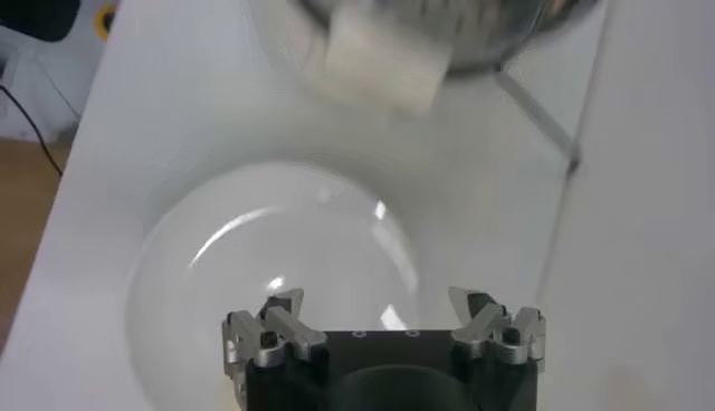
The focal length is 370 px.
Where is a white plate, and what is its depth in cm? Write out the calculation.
Position in the image: (279, 229)
Opposite edges: (127, 336), (393, 217)
Apparent size = √((393 − 127)² + (336 − 217)²) = 291 px
Physical size ≈ 30.0 cm
Depth = focal length × physical size ÷ apparent size = 370 × 30.0 ÷ 291 = 38.1 cm
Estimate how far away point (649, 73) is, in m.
0.470
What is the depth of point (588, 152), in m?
0.515
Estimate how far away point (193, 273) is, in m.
0.379
